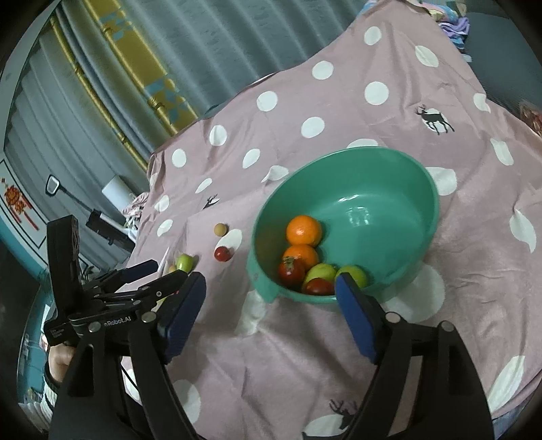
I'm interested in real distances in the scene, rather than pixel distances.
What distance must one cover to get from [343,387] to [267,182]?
36.5 centimetres

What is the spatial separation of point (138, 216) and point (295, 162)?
744 millimetres

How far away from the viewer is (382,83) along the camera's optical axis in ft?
1.249

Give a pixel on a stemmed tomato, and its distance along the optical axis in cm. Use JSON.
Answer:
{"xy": [291, 270], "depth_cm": 20.2}

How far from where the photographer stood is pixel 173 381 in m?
0.207

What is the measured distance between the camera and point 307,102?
0.519 m

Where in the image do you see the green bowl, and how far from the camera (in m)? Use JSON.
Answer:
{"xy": [400, 189], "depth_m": 0.221}

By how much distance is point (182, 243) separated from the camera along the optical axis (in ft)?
1.465

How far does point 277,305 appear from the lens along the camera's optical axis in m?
0.208

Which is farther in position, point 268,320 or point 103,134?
point 103,134

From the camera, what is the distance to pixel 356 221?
0.264 metres

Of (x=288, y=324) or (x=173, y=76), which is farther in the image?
(x=173, y=76)

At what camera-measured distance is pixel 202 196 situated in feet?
2.021

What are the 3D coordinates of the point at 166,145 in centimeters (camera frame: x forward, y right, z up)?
(71.2, -42.1, 29.9)

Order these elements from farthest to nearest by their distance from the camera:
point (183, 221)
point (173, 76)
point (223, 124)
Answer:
point (173, 76), point (223, 124), point (183, 221)

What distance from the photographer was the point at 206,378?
195 millimetres

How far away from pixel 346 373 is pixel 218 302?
213mm

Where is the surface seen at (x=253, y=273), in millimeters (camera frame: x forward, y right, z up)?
(202, -19, -53)

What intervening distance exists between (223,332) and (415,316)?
21.3 centimetres
